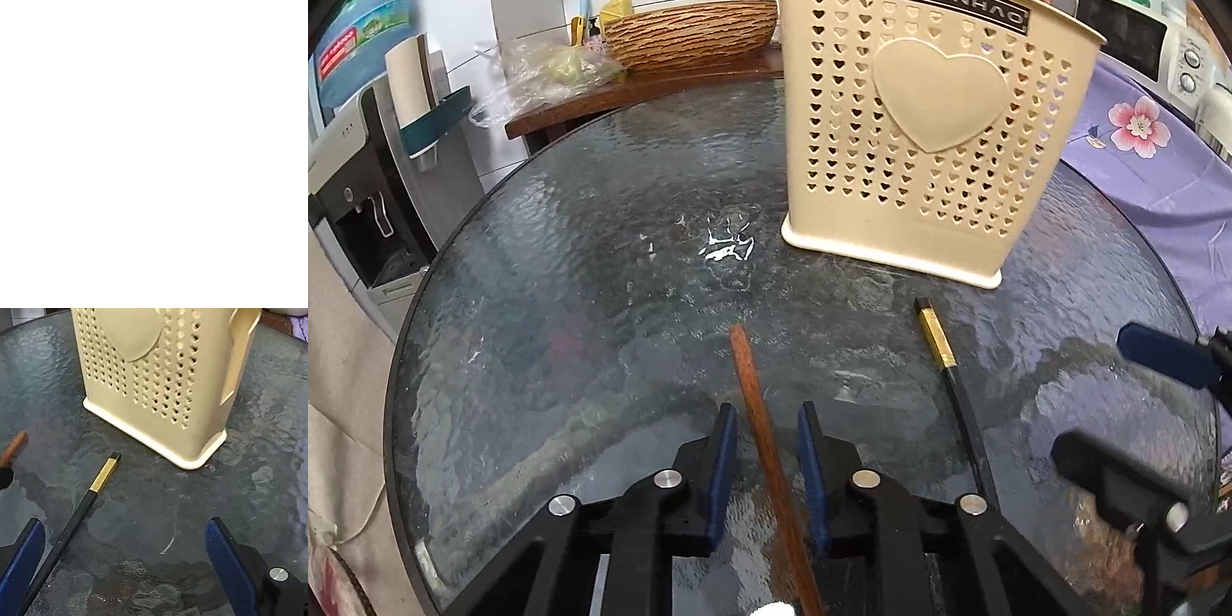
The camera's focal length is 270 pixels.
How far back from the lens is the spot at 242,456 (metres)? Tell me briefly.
About 0.224 m from the camera.
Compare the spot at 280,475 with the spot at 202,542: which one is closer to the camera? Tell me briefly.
the spot at 202,542
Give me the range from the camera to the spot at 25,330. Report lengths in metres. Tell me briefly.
About 0.415 m from the camera.
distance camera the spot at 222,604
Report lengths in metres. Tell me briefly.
About 0.141 m from the camera.
